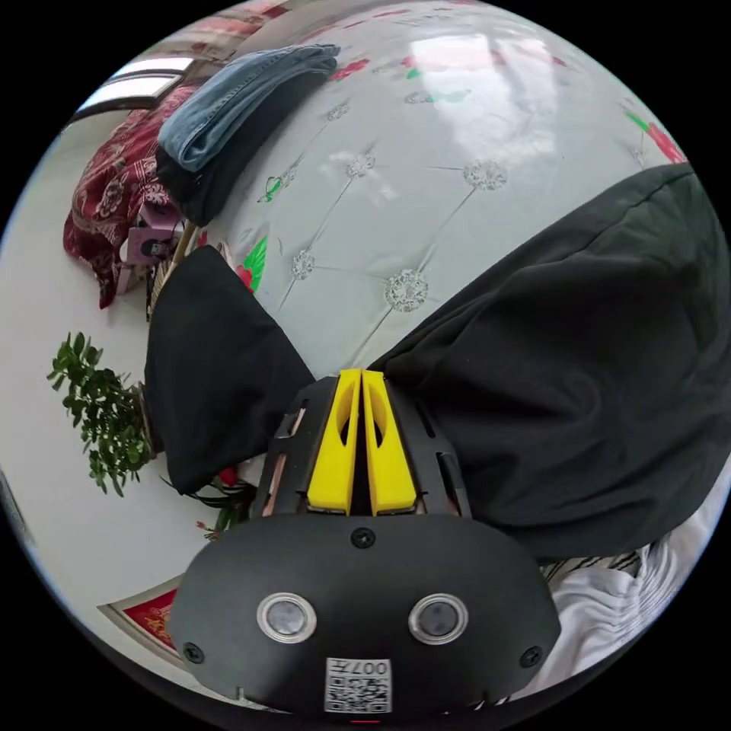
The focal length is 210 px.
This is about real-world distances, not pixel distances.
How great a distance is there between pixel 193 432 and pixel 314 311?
0.17 m

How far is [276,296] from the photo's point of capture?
183mm

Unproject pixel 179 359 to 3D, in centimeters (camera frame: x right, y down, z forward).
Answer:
(-19.3, -1.2, 16.9)

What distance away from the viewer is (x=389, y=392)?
0.10 metres

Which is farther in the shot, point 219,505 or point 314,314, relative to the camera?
point 219,505

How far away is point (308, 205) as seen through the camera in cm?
15.1

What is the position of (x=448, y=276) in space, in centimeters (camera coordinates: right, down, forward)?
(4.6, -5.4, 11.0)

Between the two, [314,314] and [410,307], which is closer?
[410,307]

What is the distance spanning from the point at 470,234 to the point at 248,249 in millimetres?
228

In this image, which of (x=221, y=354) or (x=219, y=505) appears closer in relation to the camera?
(x=221, y=354)

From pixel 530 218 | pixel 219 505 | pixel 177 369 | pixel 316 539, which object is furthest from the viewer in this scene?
pixel 219 505

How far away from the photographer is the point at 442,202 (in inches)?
4.00

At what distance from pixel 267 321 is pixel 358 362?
9.1 cm

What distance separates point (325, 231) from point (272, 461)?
16.1cm

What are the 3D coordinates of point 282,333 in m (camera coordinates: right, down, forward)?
(-0.071, -0.032, 0.171)

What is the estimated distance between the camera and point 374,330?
13.9 cm

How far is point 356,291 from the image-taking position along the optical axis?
0.463 ft

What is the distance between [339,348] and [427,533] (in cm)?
13.0

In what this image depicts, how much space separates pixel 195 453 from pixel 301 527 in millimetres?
214

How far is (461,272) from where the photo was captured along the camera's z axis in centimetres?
10.6

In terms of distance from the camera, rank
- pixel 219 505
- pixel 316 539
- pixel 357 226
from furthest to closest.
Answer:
pixel 219 505 > pixel 357 226 > pixel 316 539

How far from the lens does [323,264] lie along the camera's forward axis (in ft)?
0.50

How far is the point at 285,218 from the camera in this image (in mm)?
166
